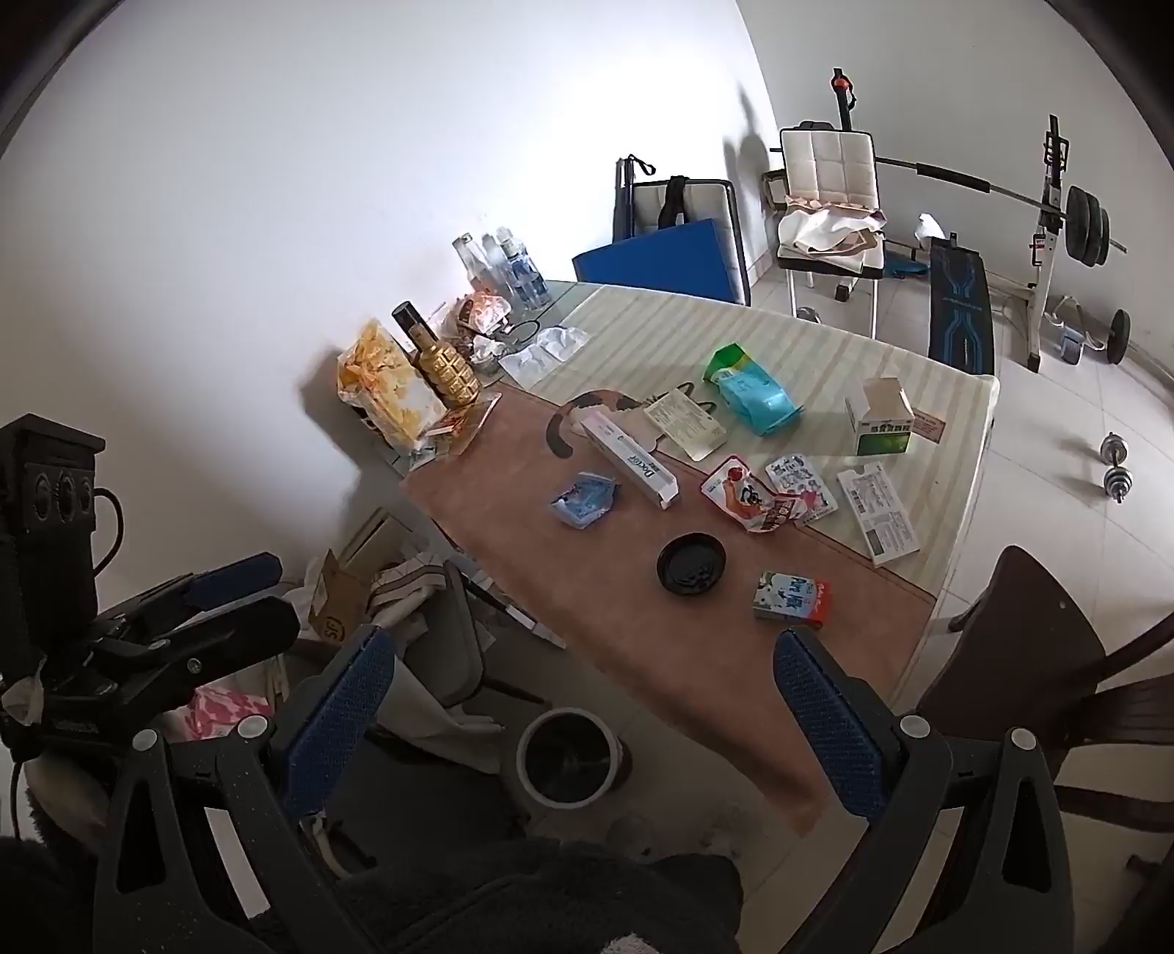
> To reach the white bin seen at column 566, row 760, which vertical direction in the picture must the long white Doctor box seen at column 632, row 459 travel?
A: down B: up
A
> Direction check: does moving the green-and-white box seen at column 881, row 419 to the long white Doctor box seen at column 632, row 459 mean going left or right in the image?
A: left B: right
A
> The green-and-white box seen at column 881, row 419 is fixed in place; which horizontal direction should the white bin seen at column 566, row 760 be shifted to reach it?
A: left B: right
B
> Horizontally speaking, does the small milk carton seen at column 793, row 599 need to move left or right to be in the middle of the image?
A: left B: right
A
> Taking the crumpled blue wrapper seen at column 584, row 500 as reference, does the small milk carton seen at column 793, row 599 lie to the right or left of it in the picture?
A: left B: right
B
